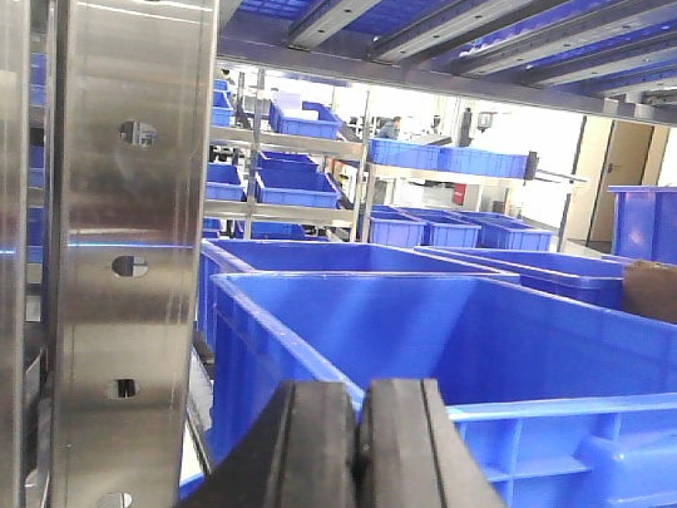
Estimate the true distance between pixel 537,310 and pixel 97,350. [inches]
=> 19.1
the depth at pixel 97,350 in inches?
=> 9.5
I need the actual distance from pixel 60,502 to pixel 375,486, not the on-screen one. [inches]
=> 8.7
How far away does pixel 537,310 sit from the point where this was shot in inches?
=> 24.7
Relative to pixel 375,486, how far back does pixel 6,37 sit in inches?
=> 5.3
